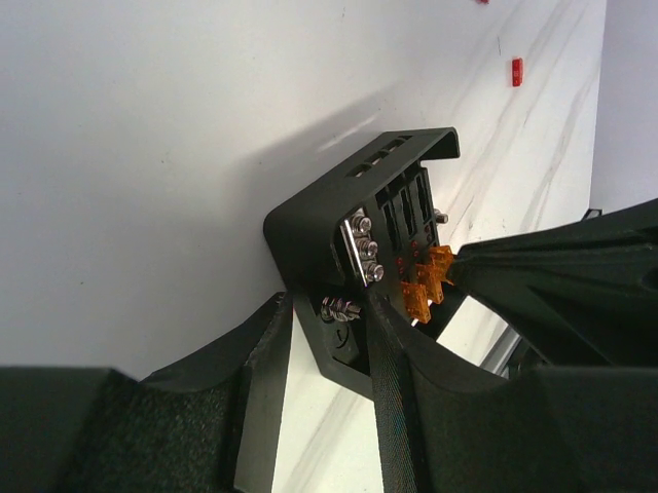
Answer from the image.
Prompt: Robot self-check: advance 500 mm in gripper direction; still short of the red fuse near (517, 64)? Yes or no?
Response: no

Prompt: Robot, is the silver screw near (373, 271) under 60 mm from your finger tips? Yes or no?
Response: yes

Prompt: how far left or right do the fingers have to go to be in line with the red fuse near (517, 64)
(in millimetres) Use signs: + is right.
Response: 142

